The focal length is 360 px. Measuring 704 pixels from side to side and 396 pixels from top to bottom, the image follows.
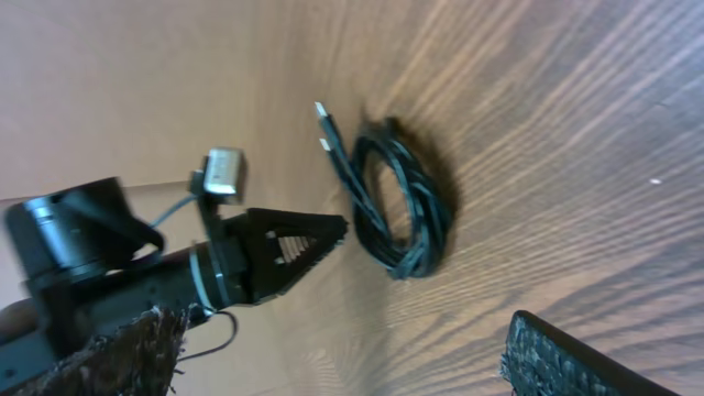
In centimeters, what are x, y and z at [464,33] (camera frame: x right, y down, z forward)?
(6.3, -8.9, 19.4)

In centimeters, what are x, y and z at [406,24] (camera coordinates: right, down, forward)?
(3.9, -11.5, 23.9)

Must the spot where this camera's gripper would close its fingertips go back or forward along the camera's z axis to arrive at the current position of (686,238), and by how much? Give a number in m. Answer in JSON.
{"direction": "forward", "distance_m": 0.025}

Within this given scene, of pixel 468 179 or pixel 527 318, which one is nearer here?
pixel 527 318

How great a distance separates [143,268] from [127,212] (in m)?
0.043

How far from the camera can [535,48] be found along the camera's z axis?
0.158 m

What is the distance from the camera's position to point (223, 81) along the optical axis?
0.729 meters

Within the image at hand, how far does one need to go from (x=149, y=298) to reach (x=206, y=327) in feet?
2.510

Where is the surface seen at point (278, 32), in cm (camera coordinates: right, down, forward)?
(-9.9, -23.1, 50.2)

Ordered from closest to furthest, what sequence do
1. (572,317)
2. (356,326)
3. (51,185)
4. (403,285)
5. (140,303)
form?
(572,317) < (140,303) < (403,285) < (356,326) < (51,185)

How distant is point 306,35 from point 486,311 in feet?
1.136

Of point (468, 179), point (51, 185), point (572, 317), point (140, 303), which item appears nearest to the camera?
point (572, 317)

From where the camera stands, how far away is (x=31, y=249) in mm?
236

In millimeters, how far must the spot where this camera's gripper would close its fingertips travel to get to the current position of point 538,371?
45

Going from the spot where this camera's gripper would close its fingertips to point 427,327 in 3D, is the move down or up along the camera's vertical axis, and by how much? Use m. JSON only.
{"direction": "down", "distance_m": 0.067}

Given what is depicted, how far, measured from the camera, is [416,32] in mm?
230

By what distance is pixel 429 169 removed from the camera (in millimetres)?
241

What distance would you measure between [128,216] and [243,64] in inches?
20.53

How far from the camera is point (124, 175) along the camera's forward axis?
93.0cm

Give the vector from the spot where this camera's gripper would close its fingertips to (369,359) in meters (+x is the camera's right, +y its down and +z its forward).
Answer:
(0.023, 0.146, 0.301)

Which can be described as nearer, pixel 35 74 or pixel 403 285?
pixel 403 285

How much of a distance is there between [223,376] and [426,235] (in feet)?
2.920

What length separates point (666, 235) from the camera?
0.125 meters

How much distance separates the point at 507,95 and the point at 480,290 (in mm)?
114

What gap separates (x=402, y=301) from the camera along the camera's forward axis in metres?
0.306

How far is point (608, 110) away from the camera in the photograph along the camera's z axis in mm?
135

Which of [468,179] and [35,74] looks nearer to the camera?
[468,179]
